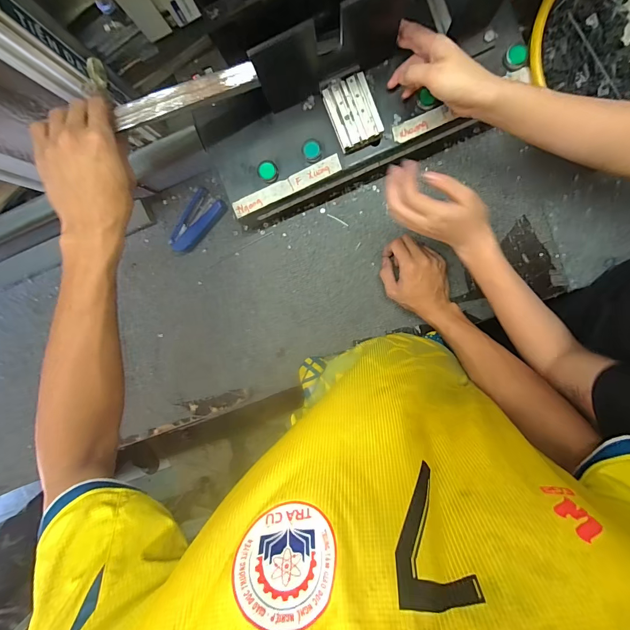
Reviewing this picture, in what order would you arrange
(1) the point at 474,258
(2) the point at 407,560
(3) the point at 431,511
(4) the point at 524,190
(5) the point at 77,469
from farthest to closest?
(4) the point at 524,190
(1) the point at 474,258
(5) the point at 77,469
(3) the point at 431,511
(2) the point at 407,560

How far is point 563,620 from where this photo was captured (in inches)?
6.38

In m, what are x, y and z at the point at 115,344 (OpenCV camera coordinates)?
(-0.217, 0.032, 0.374)

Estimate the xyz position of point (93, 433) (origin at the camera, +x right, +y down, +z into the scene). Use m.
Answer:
(-0.228, 0.122, 0.352)

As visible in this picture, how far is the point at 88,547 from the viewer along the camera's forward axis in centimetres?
26.2

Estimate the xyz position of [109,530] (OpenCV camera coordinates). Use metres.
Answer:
(-0.165, 0.173, 0.274)

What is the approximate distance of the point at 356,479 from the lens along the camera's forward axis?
9.44 inches

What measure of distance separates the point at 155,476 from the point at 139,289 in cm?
130.9

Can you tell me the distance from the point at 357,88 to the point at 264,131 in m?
0.14

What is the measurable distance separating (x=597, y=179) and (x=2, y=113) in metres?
0.78

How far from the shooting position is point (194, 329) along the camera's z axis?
2.027 ft

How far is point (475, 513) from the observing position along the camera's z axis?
22.0 centimetres

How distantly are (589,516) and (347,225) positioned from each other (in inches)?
18.58

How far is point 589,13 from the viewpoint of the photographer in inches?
16.80

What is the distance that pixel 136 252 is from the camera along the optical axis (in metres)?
0.60

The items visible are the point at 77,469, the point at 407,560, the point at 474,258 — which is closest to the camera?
the point at 407,560

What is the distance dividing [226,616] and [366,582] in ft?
0.27

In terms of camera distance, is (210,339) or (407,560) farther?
(210,339)

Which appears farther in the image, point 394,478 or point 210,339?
point 210,339

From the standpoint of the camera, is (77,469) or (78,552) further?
(77,469)

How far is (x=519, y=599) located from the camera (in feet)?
0.56

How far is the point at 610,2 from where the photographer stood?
0.43m

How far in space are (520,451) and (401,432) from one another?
97 mm
